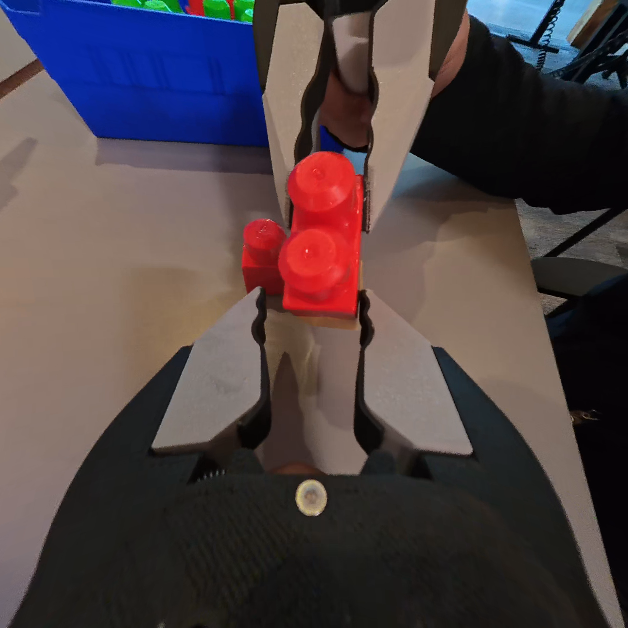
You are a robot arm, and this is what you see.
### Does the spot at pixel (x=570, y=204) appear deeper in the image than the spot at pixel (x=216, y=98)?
Yes

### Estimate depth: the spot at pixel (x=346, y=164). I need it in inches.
The camera is 3.9 in from the spot at pixel (x=346, y=164).

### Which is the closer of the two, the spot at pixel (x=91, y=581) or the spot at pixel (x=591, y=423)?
The spot at pixel (x=91, y=581).

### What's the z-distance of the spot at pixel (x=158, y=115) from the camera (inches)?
Depth: 10.2 in.

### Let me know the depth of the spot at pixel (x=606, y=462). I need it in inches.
Its depth is about 10.0 in.

